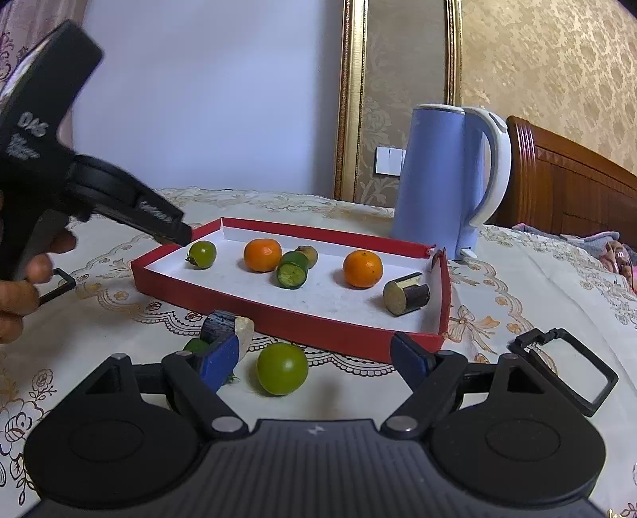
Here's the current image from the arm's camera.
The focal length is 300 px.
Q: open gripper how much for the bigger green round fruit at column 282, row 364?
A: 3.3 centimeters
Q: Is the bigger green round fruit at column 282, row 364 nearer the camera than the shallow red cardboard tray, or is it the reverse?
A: The bigger green round fruit
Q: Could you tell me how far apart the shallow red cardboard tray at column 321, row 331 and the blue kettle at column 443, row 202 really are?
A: 29.3 centimeters
